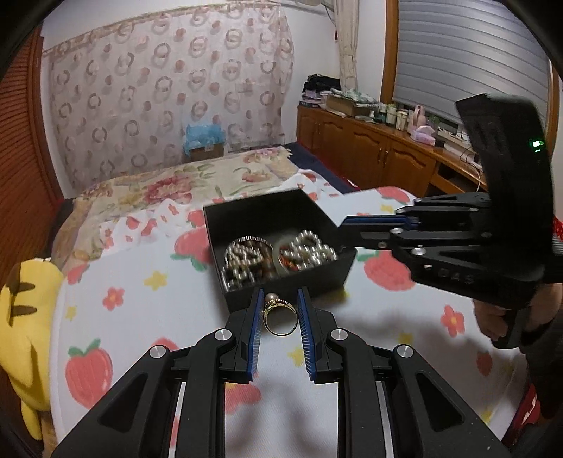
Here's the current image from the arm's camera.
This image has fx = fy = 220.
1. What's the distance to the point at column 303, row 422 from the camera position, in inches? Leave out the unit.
5.0
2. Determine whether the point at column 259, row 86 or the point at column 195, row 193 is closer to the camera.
point at column 195, row 193
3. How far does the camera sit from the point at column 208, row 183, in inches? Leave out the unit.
40.1
